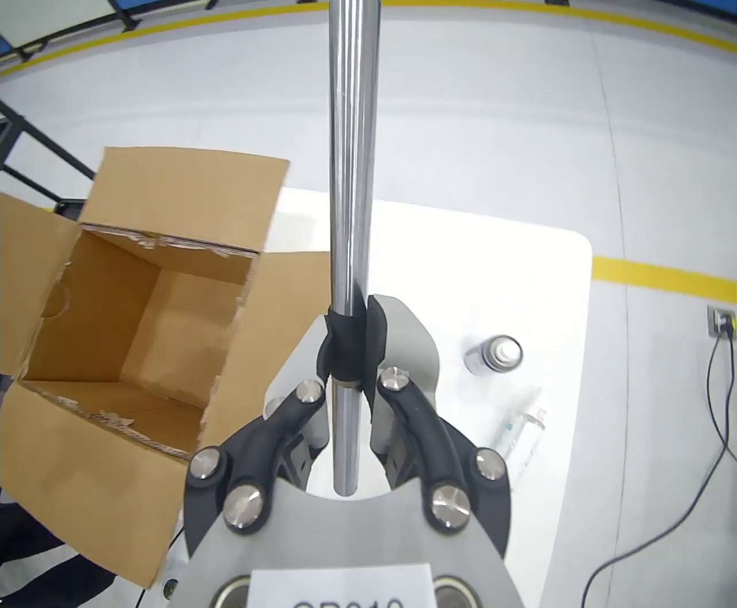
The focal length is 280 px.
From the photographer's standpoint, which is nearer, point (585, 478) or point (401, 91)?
point (585, 478)

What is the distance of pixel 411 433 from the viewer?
7.5cm

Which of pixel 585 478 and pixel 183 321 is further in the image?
pixel 585 478

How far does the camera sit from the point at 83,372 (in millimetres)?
408

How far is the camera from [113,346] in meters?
0.444

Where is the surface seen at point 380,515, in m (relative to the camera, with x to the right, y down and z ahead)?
(0.005, 0.046, 0.060)

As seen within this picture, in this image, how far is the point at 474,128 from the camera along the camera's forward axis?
124.2 cm

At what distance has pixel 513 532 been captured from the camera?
345 mm

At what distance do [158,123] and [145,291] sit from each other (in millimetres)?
1598

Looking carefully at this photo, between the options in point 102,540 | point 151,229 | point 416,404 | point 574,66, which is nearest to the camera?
point 416,404

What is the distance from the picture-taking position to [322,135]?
52.12 inches

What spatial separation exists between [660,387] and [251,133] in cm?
196.5

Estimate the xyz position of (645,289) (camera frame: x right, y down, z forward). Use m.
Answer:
(1.045, -0.051, 0.937)

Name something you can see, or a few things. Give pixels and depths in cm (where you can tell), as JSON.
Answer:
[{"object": "clear tube", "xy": [521, 431]}, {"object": "shiny metal rod", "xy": [353, 143], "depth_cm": 8.9}, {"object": "small spray can", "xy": [494, 353], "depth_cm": 31.1}]

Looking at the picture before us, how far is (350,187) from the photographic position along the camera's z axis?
9.5cm

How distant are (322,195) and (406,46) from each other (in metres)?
1.576

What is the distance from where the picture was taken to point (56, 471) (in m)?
0.282

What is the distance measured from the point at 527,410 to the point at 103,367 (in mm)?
640
